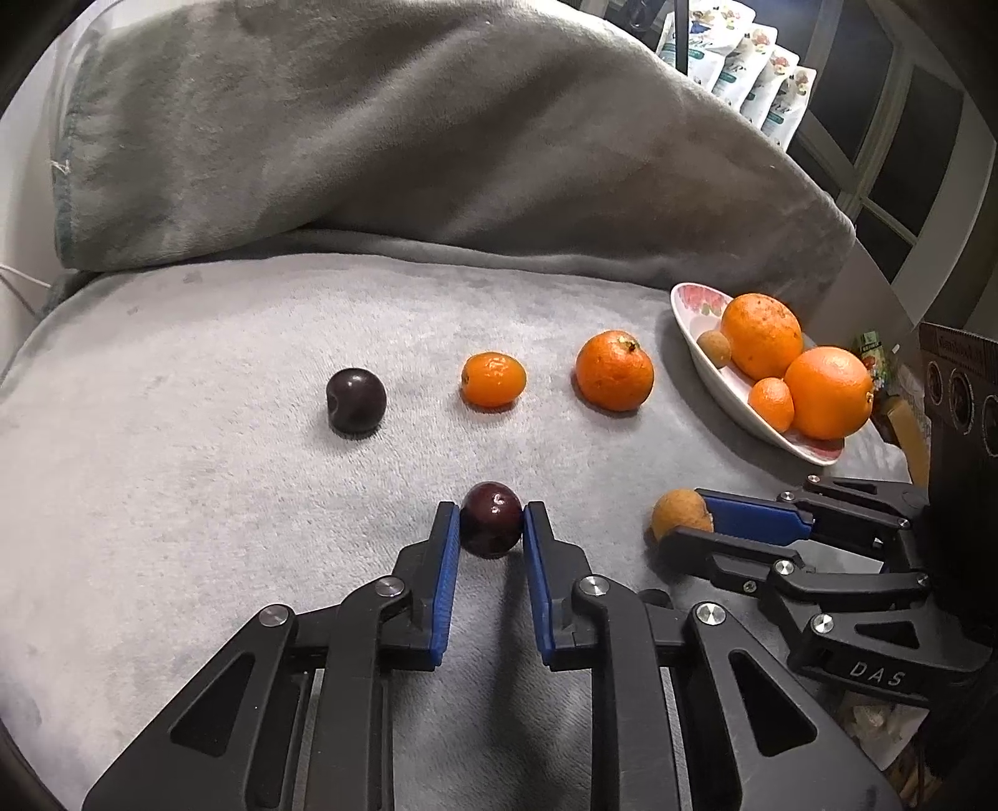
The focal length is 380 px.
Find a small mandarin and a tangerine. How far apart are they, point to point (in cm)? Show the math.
Small mandarin: pixel (493, 378), depth ~ 15.9 cm
Tangerine: pixel (615, 373), depth ~ 17.2 cm
Gap in the image plane ~ 5.7 cm
Depth gap = 17.2 - 15.9 = 1.3 cm
Total distance = sqrt(gap in the image plane**2 + depth gap**2) = sqrt(5.7**2 + 1.3**2) = 5.8 cm
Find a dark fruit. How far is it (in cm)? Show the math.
Position in the image: (490, 511)
Opposite edges: (491, 481), (491, 558)
Size in the image = 558 - 481 = 77 px
Physical size ~ 2.6 cm
Depth = focal length * physical size / size in the image = 380 * 2.6 / 77 = 12.8 cm
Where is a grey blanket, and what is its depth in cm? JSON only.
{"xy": [528, 133], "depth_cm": 20.4}
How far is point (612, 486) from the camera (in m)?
0.158
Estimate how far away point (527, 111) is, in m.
0.188
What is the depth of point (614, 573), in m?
0.131
